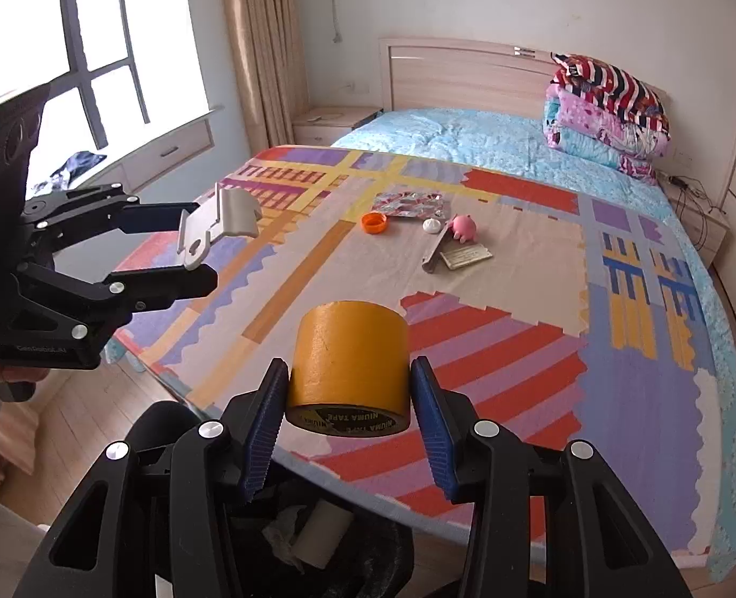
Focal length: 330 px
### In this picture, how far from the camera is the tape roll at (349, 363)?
About 4.1in.

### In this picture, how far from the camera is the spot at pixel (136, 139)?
About 50.5in.

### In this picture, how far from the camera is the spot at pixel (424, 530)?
About 6.7in.

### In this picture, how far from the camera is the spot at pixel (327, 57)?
About 71.6in.

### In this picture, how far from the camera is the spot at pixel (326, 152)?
About 22.3in.

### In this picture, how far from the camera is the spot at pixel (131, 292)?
About 4.5in.

